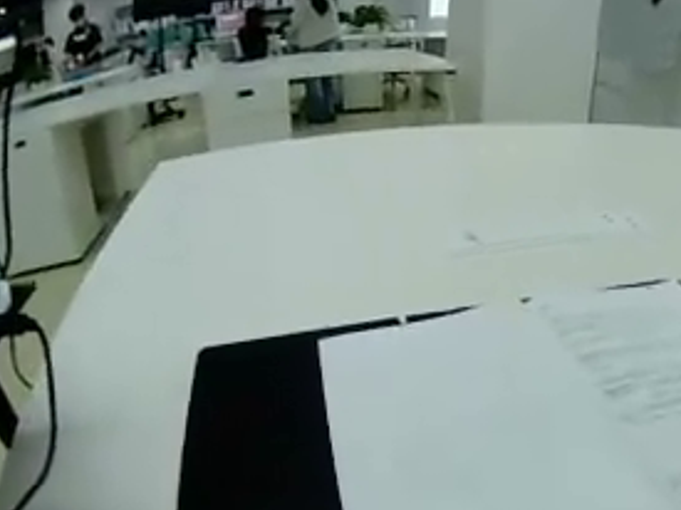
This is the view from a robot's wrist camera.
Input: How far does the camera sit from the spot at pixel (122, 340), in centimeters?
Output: approximately 49 cm
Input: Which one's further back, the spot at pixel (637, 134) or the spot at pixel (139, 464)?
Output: the spot at pixel (637, 134)
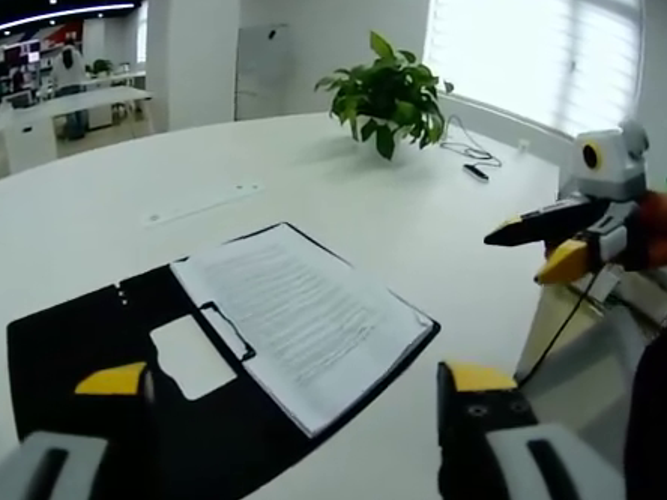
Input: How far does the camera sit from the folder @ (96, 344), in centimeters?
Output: approximately 28 cm
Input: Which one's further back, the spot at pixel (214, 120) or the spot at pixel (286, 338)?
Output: the spot at pixel (214, 120)
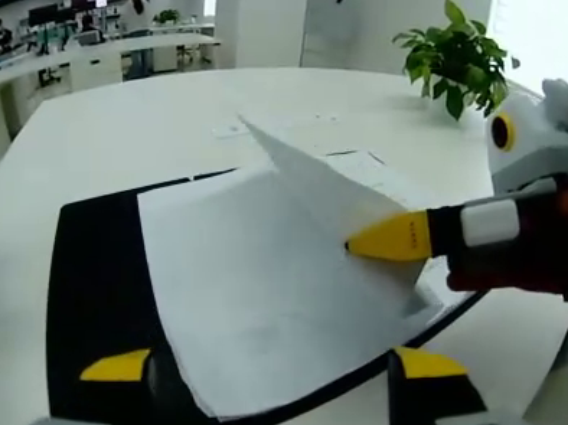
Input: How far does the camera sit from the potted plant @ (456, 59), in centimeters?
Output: approximately 70 cm
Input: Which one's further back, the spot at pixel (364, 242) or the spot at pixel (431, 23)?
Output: the spot at pixel (431, 23)
